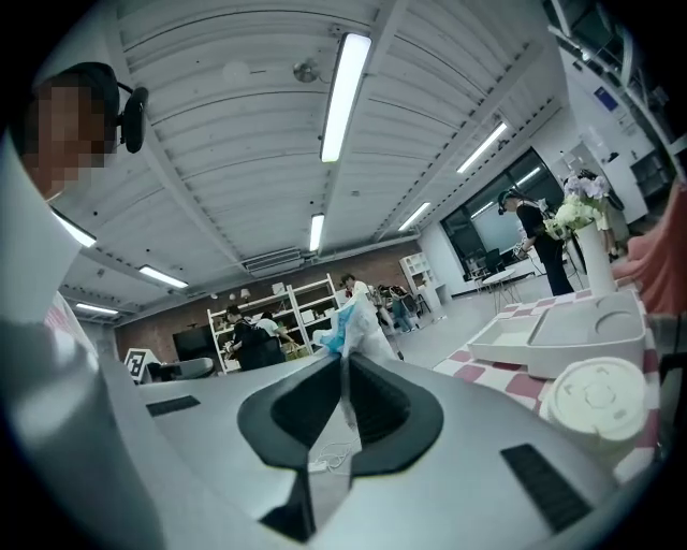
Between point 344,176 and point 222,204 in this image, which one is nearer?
point 222,204

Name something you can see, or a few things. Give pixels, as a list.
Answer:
- round white lid [598, 401]
- box [558, 360]

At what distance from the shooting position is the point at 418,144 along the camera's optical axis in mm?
2069

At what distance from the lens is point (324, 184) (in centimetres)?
240.0

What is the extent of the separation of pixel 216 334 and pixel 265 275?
199.0 centimetres

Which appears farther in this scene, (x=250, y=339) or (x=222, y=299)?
(x=222, y=299)

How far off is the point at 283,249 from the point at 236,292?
1.86 m

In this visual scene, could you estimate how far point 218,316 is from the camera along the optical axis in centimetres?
338.0

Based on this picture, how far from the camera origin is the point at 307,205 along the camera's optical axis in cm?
276.2

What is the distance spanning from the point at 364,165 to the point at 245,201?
191.7 centimetres

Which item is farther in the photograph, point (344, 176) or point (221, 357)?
point (221, 357)

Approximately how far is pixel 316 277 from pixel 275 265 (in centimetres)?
125.2

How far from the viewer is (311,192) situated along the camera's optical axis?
249.5cm

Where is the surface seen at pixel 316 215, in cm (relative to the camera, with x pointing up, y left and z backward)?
(96.3, 48.9, -252.3)

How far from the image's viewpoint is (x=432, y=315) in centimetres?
423.4

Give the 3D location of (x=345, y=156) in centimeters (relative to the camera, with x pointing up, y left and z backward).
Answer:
(143.3, 1.4, -170.9)

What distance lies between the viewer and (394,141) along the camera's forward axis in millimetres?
1930

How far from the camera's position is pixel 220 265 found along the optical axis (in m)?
3.35
